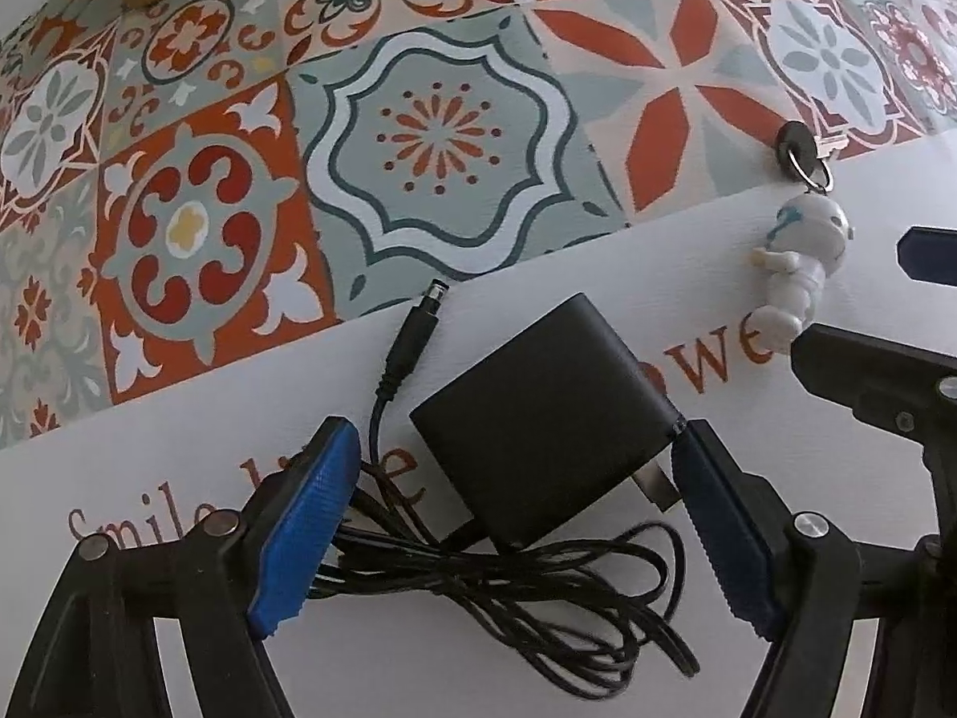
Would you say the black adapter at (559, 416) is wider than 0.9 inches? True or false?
True.
